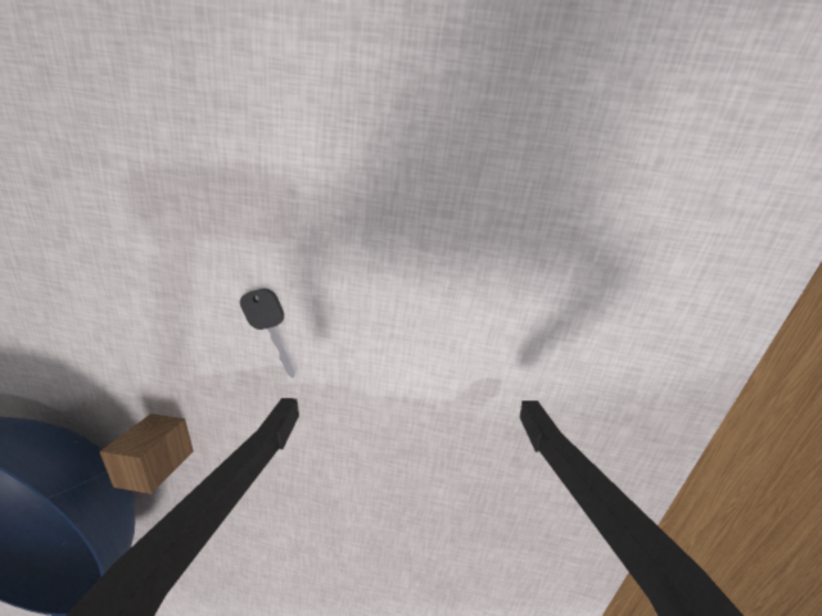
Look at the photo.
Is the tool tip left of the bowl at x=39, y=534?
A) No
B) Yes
A
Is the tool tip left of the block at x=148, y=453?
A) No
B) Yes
A
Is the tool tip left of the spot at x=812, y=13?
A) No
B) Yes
B
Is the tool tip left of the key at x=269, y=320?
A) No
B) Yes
A
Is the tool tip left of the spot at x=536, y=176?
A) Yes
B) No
A
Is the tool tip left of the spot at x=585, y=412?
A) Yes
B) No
A
